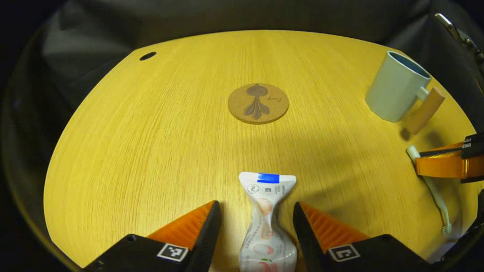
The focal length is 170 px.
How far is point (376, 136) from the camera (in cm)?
18.2
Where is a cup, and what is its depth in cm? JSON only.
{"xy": [384, 103], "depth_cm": 18.8}
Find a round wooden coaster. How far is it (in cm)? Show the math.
Pixel: (259, 102)
Edge pixels: (228, 103), (288, 103)
Apparent size = 288 - 228 = 60 px
True size ≈ 7.6 cm
Distance = focal length * true size / apparent size = 170 * 7.6 / 60 = 21.5 cm
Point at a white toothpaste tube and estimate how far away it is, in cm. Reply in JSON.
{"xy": [269, 249], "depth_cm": 10.0}
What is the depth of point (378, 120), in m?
0.20
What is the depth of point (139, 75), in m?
0.28
